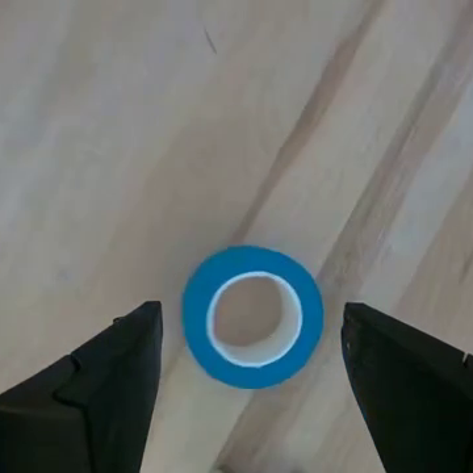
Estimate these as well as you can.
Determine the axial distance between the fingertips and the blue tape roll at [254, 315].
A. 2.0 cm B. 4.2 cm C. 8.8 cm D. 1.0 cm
C.
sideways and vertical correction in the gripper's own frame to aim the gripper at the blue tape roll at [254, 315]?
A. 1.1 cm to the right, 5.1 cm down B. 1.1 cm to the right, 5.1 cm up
A.
